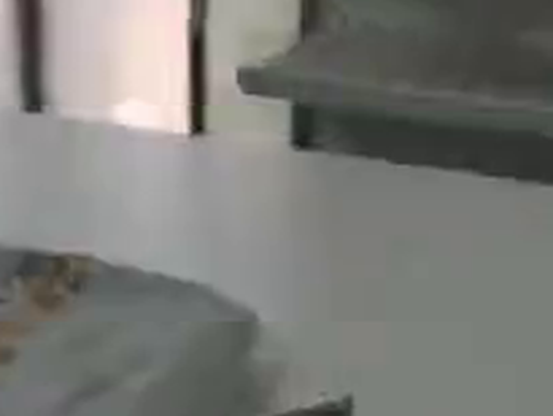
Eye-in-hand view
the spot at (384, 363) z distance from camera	404 mm
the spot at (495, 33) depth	1518 mm
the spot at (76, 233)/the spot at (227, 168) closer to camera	the spot at (76, 233)
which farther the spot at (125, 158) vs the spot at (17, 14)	the spot at (17, 14)
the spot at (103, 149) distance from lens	693 mm
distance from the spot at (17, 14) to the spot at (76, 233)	1661 mm
